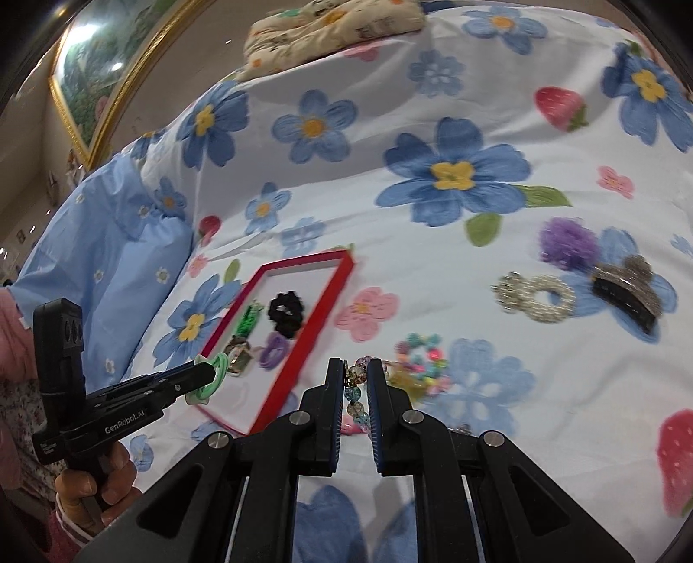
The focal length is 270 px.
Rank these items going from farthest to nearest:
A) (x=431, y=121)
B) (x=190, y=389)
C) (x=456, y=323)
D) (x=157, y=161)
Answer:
1. (x=157, y=161)
2. (x=431, y=121)
3. (x=456, y=323)
4. (x=190, y=389)

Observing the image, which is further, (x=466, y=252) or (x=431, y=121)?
(x=431, y=121)

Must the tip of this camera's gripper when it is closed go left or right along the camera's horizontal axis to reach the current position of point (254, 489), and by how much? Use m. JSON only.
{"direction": "left", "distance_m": 0.023}

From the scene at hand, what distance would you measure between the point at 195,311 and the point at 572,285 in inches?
26.51

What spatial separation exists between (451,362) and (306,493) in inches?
6.88

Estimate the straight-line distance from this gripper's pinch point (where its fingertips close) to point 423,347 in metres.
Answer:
0.141

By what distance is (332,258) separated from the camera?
40.9cm

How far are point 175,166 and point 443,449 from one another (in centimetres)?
85.2

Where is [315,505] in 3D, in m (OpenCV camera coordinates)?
(-0.031, 0.174, 0.171)

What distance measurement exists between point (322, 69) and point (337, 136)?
15.6 centimetres

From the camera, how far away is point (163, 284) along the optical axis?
24.97 inches

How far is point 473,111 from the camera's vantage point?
371 mm

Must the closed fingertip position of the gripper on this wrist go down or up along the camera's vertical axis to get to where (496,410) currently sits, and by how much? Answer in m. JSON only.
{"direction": "down", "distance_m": 0.055}

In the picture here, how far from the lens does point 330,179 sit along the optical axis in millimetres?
524

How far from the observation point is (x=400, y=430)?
7.3cm

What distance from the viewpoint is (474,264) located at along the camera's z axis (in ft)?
0.945

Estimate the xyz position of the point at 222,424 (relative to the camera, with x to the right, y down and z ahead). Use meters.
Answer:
(-0.162, 0.159, 0.277)

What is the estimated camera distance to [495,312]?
0.238 metres

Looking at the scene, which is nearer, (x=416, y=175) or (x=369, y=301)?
(x=369, y=301)

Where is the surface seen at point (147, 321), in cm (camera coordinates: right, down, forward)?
(-57.9, 7.0, 59.1)

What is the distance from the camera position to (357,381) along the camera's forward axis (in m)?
0.119

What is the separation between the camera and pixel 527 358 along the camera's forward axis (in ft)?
0.629

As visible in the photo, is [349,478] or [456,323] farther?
[456,323]

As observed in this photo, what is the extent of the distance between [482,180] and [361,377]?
41.4 cm

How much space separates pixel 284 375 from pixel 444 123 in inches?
19.54

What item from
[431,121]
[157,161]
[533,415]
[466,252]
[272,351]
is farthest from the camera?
[157,161]

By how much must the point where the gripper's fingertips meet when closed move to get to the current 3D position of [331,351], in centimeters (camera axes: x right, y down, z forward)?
(-2.5, 2.7, 17.5)
